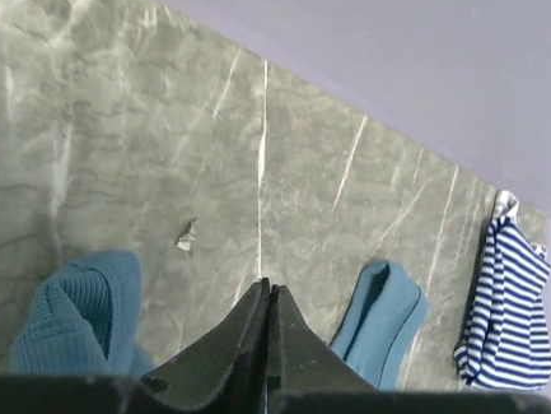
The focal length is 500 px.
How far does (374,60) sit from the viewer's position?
0.790ft

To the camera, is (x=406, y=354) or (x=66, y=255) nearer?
(x=66, y=255)

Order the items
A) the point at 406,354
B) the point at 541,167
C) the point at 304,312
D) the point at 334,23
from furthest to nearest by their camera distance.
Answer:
the point at 541,167 > the point at 406,354 > the point at 304,312 > the point at 334,23

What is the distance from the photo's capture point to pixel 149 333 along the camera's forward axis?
7.99 inches

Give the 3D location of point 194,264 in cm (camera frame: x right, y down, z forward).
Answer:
(-3.5, 2.5, 21.9)

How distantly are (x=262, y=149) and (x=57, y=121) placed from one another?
0.329 ft

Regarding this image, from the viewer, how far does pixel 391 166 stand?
340 mm

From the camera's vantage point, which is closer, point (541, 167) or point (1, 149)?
point (1, 149)

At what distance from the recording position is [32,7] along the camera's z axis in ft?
0.544

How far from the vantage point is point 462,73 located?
242mm

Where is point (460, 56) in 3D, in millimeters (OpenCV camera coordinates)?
(84, -68, 226)

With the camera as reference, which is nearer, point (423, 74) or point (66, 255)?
point (66, 255)

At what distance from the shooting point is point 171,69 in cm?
20.6

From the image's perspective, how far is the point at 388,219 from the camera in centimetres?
34.2

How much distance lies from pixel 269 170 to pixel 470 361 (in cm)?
29.5

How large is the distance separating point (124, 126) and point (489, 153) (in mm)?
292

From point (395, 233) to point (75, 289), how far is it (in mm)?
239

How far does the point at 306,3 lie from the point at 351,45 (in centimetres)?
3.8

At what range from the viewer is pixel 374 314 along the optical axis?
325 mm

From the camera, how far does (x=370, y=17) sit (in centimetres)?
20.1

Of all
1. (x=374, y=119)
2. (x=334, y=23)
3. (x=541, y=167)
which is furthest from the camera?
(x=541, y=167)

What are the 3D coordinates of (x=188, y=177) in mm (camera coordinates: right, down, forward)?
(-37, -12, 215)

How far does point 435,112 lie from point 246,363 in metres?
0.250
